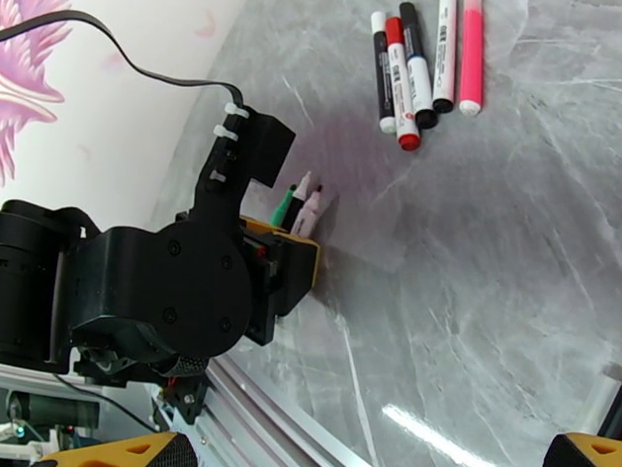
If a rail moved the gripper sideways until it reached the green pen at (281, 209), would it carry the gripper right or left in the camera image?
left
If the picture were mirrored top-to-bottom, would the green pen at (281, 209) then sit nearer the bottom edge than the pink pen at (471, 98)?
no
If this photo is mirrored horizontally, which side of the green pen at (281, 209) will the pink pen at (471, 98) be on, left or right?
left
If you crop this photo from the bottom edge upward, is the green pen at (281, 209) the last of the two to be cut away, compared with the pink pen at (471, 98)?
no
